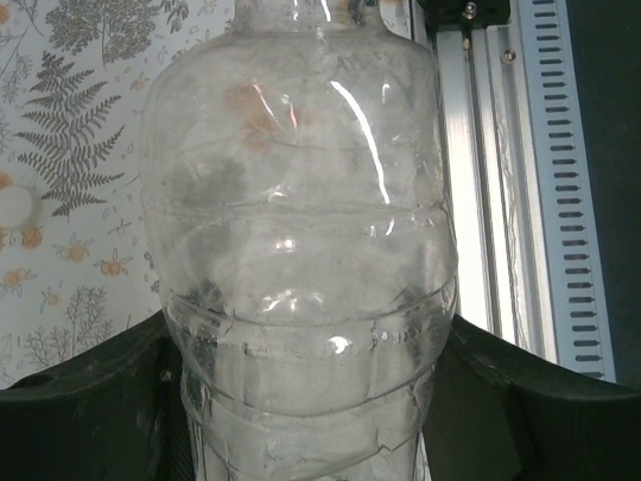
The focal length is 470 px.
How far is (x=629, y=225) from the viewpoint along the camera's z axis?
0.370 m

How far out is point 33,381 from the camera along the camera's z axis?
0.243 ft

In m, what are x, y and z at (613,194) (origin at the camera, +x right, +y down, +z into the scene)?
(0.233, -0.037, 0.374)

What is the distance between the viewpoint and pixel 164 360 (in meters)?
0.098

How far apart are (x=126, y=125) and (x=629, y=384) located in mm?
454

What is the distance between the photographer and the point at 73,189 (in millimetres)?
393

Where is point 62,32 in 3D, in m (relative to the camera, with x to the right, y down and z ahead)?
(-0.239, -0.192, 0.417)

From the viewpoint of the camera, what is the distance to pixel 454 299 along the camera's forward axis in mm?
362

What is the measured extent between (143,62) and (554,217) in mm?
375

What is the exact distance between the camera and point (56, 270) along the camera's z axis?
38.2cm

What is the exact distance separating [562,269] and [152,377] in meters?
0.353

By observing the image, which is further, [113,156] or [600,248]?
[113,156]

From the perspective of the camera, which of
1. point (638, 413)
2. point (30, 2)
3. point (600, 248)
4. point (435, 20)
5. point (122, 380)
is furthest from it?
point (30, 2)

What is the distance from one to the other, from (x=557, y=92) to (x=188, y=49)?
320mm

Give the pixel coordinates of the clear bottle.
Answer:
[299, 247]

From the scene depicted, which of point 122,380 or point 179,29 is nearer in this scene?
point 122,380

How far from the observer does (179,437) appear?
11.0cm

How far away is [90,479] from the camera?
6.8 cm
